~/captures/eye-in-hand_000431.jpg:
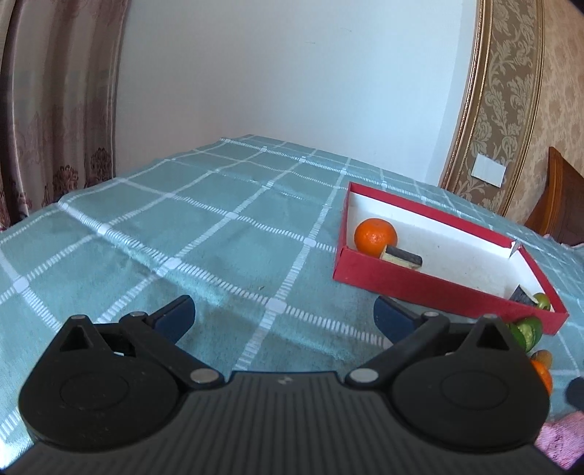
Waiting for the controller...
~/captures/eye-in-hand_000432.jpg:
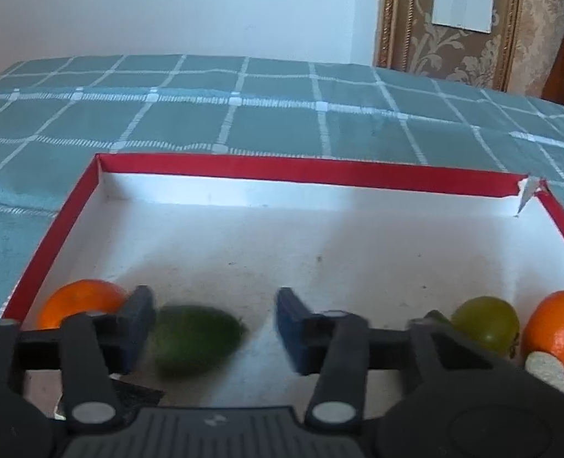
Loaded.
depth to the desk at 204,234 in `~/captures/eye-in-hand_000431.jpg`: 251 millimeters.
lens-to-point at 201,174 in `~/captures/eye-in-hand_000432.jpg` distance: 251 millimeters.
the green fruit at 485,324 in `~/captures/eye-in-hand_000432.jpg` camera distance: 171 millimeters.
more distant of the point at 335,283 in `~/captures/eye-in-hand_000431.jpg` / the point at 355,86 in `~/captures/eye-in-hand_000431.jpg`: The point at 355,86 in `~/captures/eye-in-hand_000431.jpg`.
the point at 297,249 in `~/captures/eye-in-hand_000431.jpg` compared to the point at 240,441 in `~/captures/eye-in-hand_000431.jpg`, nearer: The point at 240,441 in `~/captures/eye-in-hand_000431.jpg`.
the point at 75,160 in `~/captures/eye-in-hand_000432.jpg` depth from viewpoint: 297 millimeters.
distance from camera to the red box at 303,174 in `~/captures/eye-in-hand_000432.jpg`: 257 millimeters.
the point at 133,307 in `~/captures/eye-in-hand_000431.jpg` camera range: 154 millimeters.
